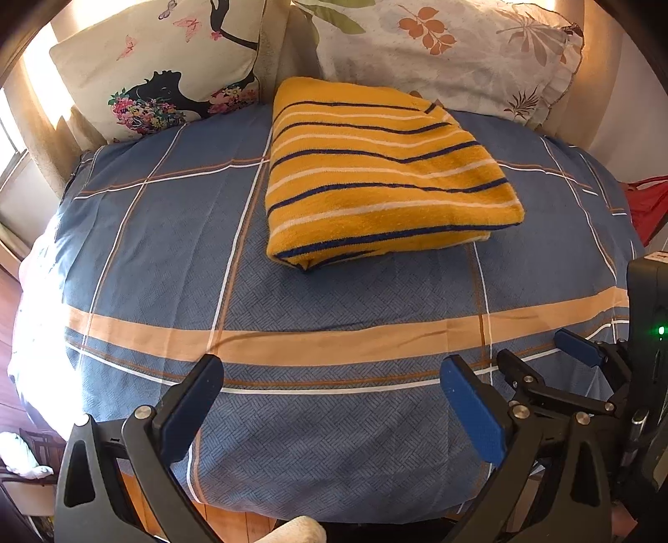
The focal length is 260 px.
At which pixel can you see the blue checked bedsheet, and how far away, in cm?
(167, 251), 22.0 cm

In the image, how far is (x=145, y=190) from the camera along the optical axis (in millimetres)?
266

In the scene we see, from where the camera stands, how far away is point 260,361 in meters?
0.170

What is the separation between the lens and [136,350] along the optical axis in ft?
0.575

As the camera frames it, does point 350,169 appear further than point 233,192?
No

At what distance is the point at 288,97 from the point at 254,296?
22.2 centimetres

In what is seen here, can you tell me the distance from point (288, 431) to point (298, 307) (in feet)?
0.299

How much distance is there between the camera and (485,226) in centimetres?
17.5

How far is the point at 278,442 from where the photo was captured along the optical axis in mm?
140

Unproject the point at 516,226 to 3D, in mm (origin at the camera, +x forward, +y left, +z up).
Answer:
(220, -200, 58)

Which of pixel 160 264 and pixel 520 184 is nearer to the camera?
pixel 160 264

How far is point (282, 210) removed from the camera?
18.1 cm

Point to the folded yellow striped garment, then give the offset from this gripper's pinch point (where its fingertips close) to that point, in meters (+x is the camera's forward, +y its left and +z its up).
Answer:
(376,176), offset (0.056, -0.035, 0.116)

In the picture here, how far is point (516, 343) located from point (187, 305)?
28.0cm

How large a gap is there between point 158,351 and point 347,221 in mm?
187

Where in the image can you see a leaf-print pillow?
(439, 54)

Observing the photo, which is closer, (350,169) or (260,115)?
(350,169)

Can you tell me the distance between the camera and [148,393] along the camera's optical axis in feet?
0.519

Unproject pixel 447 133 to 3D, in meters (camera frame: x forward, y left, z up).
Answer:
(0.198, -0.111, 0.140)

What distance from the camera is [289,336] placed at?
0.180 meters

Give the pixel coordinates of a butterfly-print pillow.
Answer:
(159, 71)
